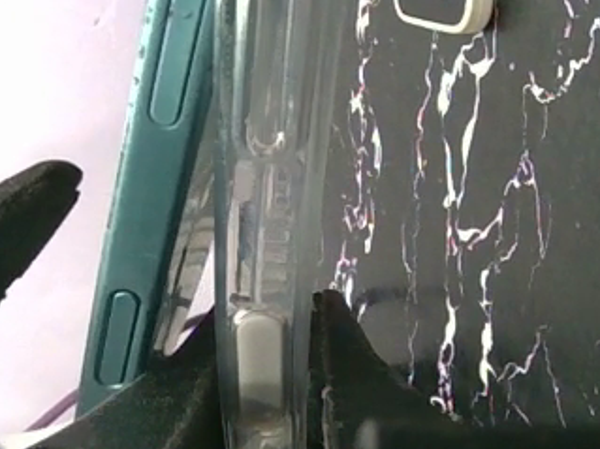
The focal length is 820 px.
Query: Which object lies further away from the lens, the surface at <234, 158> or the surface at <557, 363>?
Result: The surface at <557, 363> sits farther back.
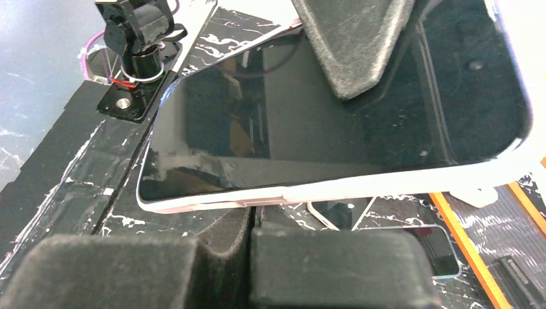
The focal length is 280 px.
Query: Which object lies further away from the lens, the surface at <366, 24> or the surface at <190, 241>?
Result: The surface at <366, 24> sits farther back.
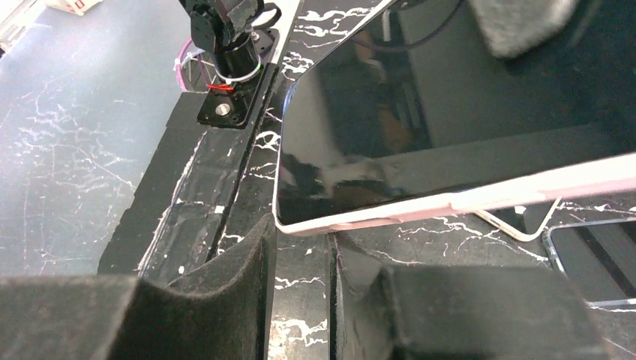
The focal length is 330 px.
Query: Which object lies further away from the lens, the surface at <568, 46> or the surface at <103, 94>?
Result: The surface at <103, 94> sits farther back.
